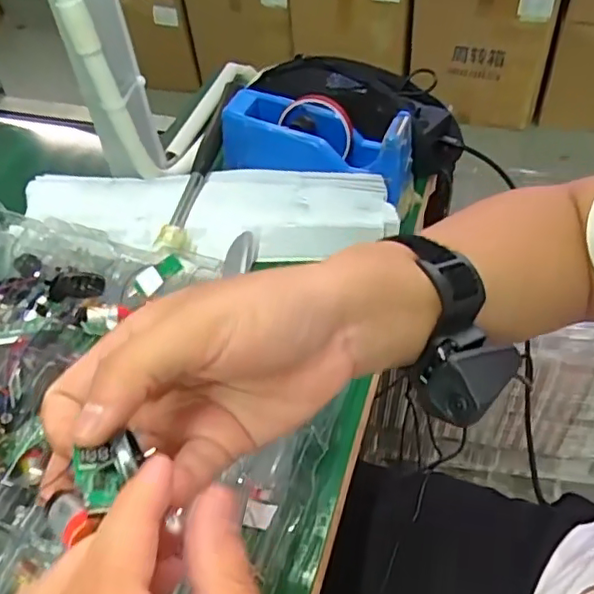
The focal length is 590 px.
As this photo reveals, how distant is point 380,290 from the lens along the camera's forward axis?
267 millimetres

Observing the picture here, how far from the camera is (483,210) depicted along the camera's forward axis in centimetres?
37.5

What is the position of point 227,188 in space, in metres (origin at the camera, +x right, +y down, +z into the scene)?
(-0.075, -0.117, 0.633)

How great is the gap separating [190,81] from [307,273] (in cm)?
228.8

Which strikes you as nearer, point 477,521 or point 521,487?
point 477,521

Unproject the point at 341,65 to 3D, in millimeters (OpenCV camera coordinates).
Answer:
(54, -278, 708)

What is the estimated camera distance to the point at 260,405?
10.03 inches

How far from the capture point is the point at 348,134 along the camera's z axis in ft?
2.046

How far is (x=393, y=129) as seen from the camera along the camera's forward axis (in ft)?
1.950

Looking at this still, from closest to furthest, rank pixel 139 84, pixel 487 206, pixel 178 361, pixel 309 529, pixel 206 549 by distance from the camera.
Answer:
1. pixel 206 549
2. pixel 178 361
3. pixel 487 206
4. pixel 309 529
5. pixel 139 84

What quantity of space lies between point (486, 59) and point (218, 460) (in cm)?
194.2

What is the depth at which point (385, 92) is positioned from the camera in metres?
0.655

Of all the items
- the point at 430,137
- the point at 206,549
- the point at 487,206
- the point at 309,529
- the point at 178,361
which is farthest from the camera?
the point at 430,137

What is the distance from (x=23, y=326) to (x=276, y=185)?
0.315 meters

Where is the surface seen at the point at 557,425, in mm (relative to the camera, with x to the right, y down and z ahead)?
(406, 200, 917)

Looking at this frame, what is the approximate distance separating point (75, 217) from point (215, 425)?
444 millimetres

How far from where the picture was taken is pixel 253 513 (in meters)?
0.341

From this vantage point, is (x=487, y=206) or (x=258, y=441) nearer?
(x=258, y=441)

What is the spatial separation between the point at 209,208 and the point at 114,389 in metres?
0.428

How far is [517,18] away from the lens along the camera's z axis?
1.734 meters

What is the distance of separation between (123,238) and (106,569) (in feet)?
1.661

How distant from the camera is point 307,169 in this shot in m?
0.619

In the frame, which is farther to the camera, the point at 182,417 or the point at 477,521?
the point at 477,521
